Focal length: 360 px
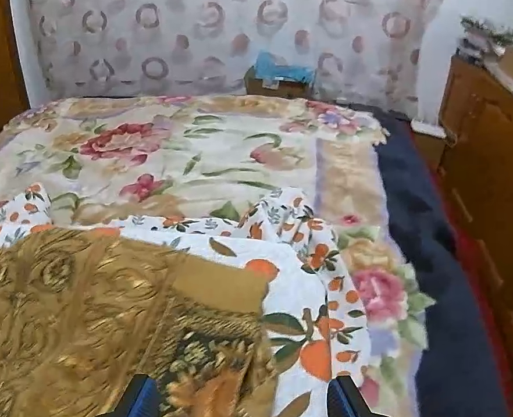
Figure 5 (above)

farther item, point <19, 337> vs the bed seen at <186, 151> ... The bed seen at <186, 151>
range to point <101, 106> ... 120 centimetres
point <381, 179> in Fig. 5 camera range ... 83 centimetres
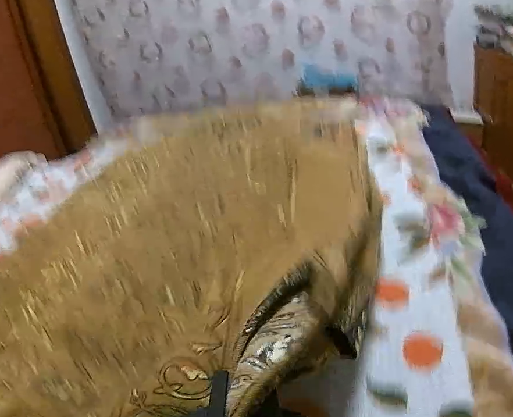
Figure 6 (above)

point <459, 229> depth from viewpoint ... 63 centimetres
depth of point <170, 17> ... 190 centimetres
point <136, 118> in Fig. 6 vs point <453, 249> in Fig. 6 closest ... Point <453, 249> in Fig. 6
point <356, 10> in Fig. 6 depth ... 173 centimetres
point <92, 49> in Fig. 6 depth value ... 205 centimetres
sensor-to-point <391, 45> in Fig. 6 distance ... 178 centimetres
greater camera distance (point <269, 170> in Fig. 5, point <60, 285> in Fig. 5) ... Point <269, 170> in Fig. 5
